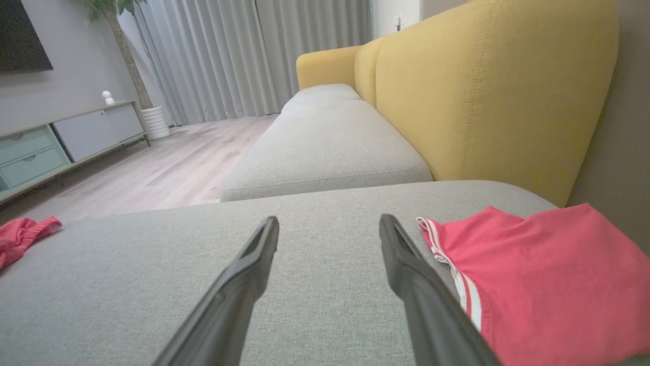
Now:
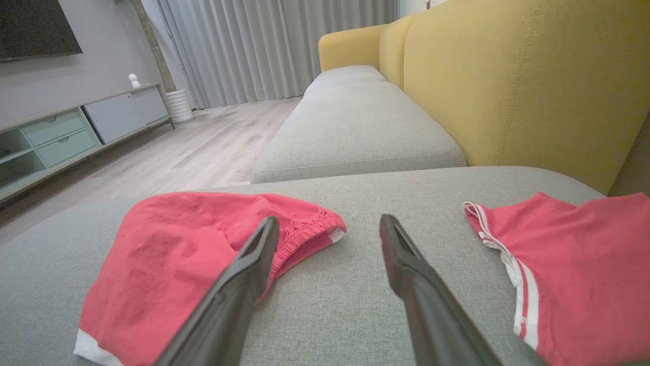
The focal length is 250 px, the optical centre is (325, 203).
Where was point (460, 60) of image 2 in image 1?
[423, 80]
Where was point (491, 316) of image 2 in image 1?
hidden
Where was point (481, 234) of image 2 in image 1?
[433, 249]
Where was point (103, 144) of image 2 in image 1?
[73, 162]
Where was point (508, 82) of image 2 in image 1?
[464, 101]
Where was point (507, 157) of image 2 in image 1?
[468, 171]
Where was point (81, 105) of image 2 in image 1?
[50, 123]
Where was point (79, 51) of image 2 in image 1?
[49, 67]
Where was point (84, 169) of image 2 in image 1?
[52, 188]
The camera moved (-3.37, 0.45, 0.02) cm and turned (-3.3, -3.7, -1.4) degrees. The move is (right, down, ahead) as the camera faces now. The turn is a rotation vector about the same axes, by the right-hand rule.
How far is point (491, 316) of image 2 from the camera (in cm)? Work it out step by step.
Same point in image 1: hidden, so can't triangulate
Depth: about 20.3 cm
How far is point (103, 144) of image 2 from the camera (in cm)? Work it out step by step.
Same point in image 1: (73, 162)
Lens distortion: too large to triangulate
Depth: about 197.9 cm
